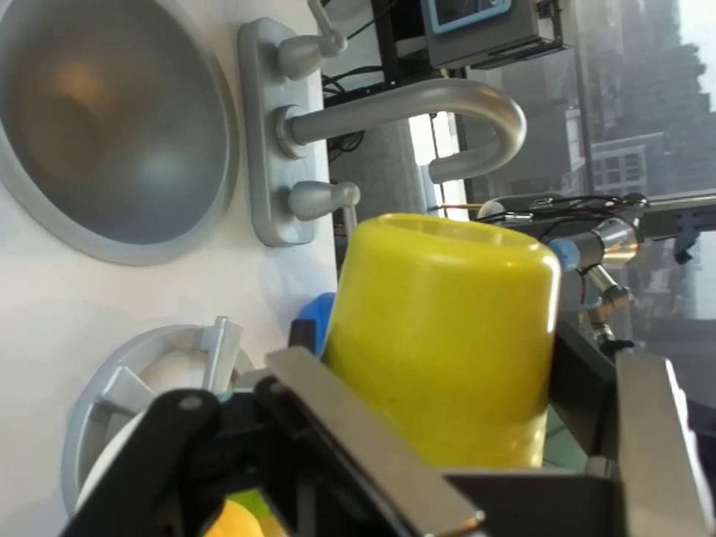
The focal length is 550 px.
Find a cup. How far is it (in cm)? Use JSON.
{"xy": [447, 329], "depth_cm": 11.9}
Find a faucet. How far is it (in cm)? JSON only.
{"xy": [402, 112], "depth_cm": 33.2}
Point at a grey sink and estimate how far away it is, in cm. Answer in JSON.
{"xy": [111, 141], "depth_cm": 29.7}
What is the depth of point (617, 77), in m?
2.982
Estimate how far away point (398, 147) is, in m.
2.811
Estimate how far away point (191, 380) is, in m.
0.304
